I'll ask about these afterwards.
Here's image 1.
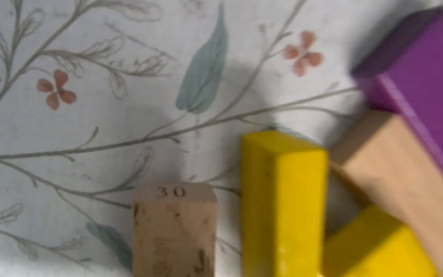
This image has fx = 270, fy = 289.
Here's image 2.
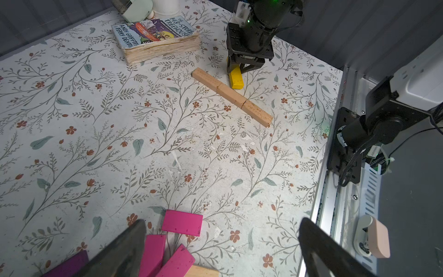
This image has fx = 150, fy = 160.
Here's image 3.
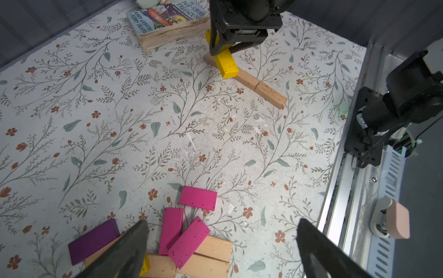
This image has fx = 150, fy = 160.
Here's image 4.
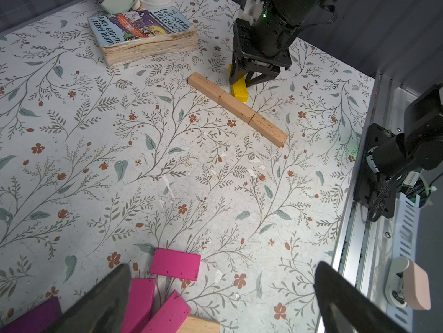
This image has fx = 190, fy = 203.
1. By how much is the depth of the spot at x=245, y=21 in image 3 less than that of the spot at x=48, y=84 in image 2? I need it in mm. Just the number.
136
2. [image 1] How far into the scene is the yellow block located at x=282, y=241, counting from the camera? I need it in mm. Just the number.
83
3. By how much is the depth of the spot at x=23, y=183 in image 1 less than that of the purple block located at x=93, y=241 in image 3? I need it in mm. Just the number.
141
